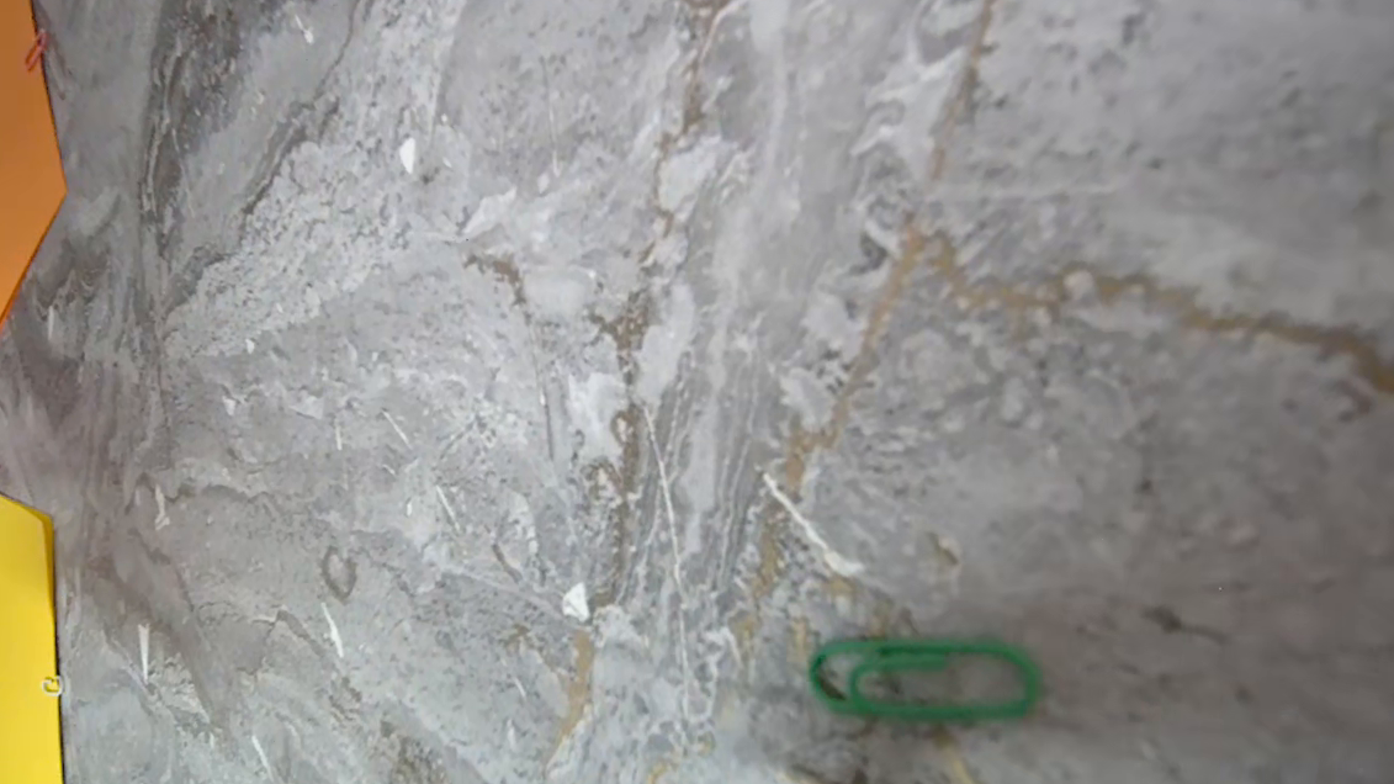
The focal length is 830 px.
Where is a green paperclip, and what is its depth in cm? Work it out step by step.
Position in the image: (880, 656)
Endpoints: (809, 679), (1040, 683)
Size in pixels = sqrt((1040 - 809)^2 + (683 - 679)^2) = 231 px
Real size: about 2.8 cm
Depth = focal length * real size / size in pixels = 830 * 2.8 / 231 = 10.1 cm
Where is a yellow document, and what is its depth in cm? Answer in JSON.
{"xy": [1, 533], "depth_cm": 38.7}
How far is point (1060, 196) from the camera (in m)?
0.086
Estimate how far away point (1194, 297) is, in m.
0.079
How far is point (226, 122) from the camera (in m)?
0.210
